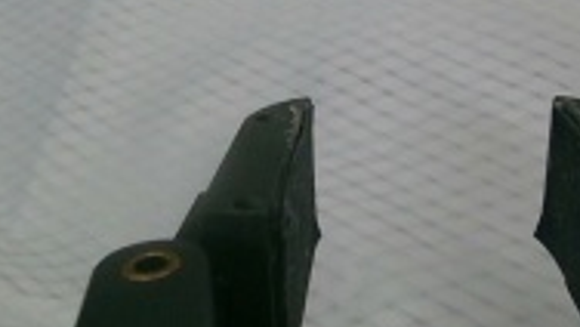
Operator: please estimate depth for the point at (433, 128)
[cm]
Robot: 17.5cm
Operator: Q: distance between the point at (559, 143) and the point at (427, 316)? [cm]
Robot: 7.2cm
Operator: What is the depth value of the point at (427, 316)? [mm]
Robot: 153mm
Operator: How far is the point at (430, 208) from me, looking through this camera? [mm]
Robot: 165mm
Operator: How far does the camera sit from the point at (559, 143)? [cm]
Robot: 9.3cm
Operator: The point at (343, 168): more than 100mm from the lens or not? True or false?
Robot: true
